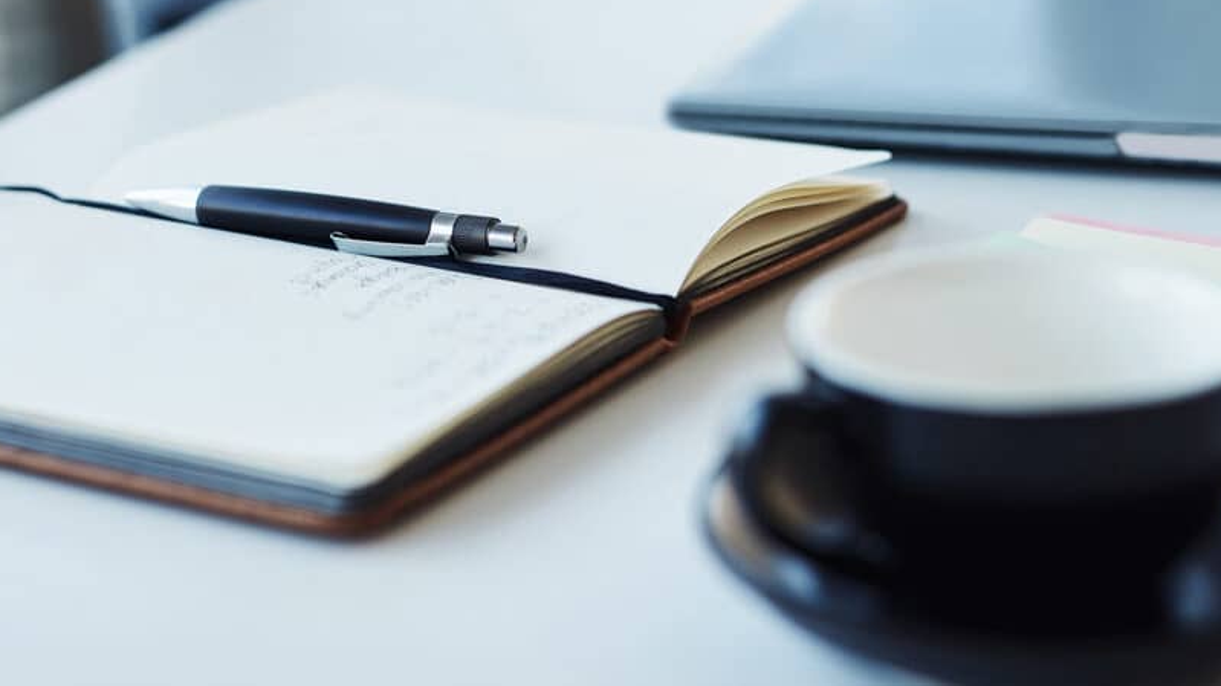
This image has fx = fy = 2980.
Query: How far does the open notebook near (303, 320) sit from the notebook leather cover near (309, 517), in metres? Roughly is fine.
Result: 0.08 m.
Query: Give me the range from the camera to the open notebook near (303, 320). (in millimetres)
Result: 710 mm.
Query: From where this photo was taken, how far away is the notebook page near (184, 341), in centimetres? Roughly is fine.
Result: 70 cm.
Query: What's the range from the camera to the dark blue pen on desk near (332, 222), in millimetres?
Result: 761 mm.
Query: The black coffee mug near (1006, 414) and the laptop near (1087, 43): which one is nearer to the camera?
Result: The black coffee mug.
